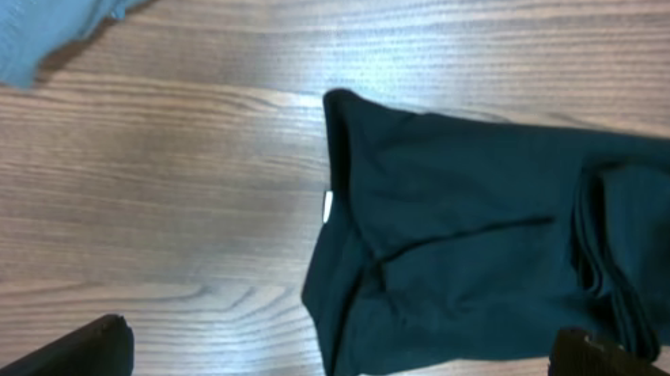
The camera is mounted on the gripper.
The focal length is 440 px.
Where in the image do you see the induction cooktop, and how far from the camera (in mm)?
I can't spot any induction cooktop.
Can the camera see the small white neck label right now? Reply YES or NO.
YES
